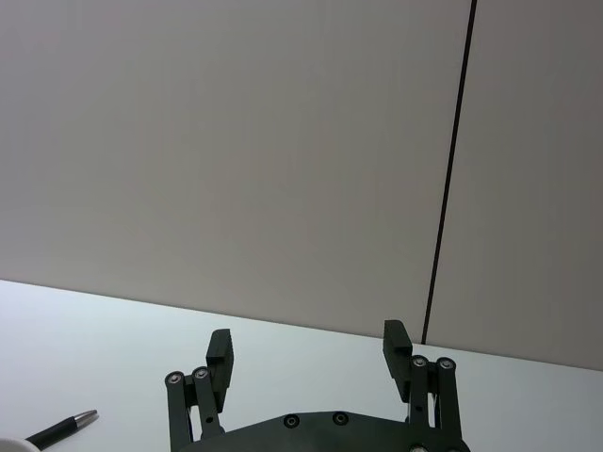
farther from viewpoint point <433, 21> vs point <38, 17> ... Point <38, 17>.
depth reading for point <273, 345> ... 16.0 inches.
nearer the camera, point <397, 238> or point <400, 344> ... Point <400, 344>.
point <106, 386> distance from viewpoint ... 13.9 inches.
point <549, 210> camera depth ... 12.9 inches.
est. distance point <433, 21> to point <273, 345> ... 13.6 inches.
